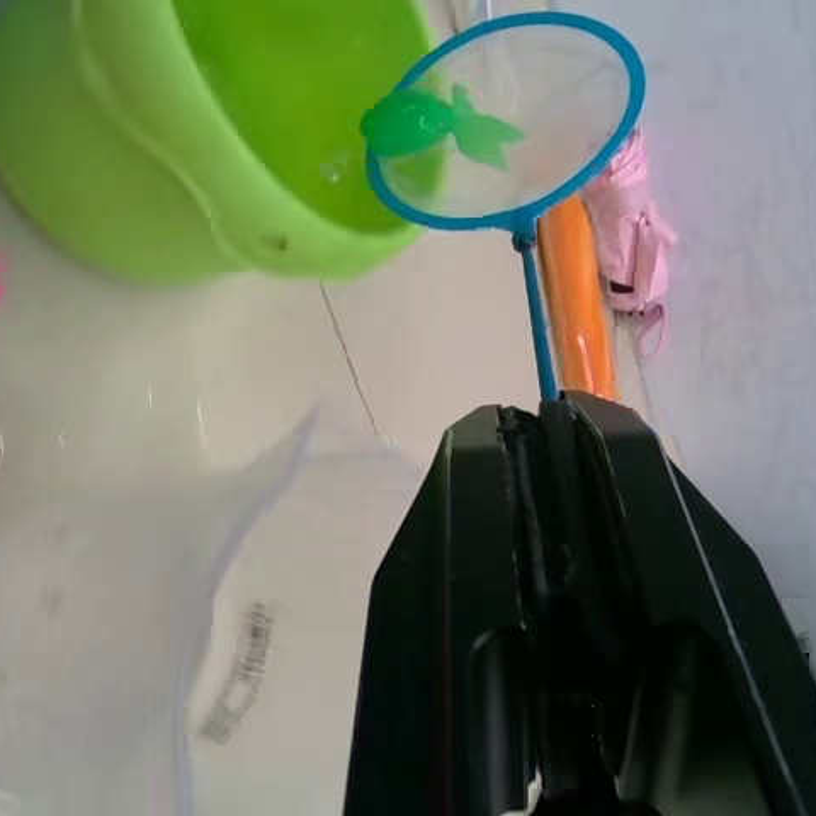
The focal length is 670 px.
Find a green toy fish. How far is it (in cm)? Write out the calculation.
Position in the image: (408, 123)
Edges: (365, 115), (521, 131)
Size in the image = √((521 − 365)² + (131 − 115)²) = 157 px
Physical size ≈ 4.1 cm
Depth = focal length × physical size / size in the image = 670 × 4.1 / 157 = 17.5 cm
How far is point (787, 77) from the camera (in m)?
0.602
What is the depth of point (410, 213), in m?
0.172
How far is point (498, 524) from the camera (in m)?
0.064
